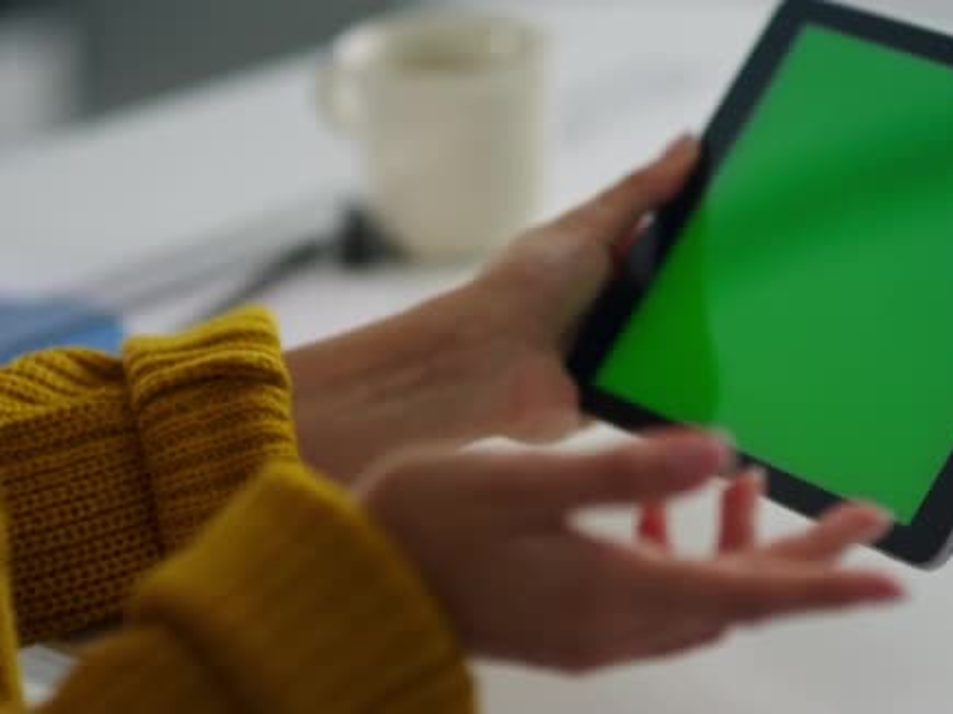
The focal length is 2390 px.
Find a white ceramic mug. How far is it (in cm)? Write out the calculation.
Location: (443, 125)
Endpoints: (406, 14), (485, 252)
Apparent size = sqrt((485 - 406)^2 + (252 - 14)^2) = 251 px
Actual size ≈ 10.9 cm
Depth = focal length * actual size / apparent size = 2390 * 10.9 / 251 = 103.8 cm
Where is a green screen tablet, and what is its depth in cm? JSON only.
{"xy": [881, 261], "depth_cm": 82.4}
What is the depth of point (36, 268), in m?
1.050
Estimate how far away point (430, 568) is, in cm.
65.7
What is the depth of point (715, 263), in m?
0.860
